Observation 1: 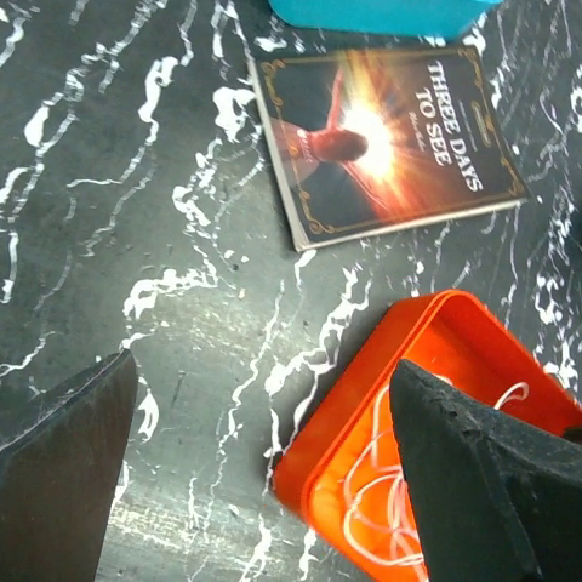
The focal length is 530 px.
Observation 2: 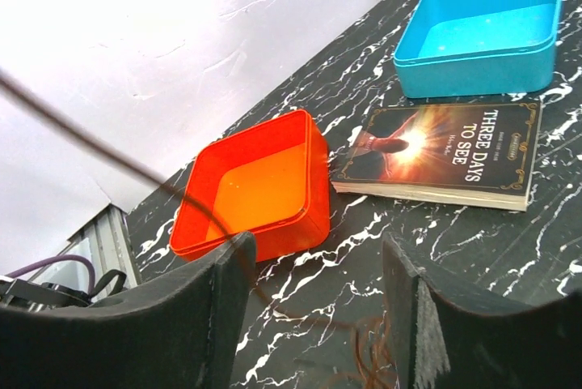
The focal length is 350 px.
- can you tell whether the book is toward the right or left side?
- right
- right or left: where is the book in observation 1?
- right
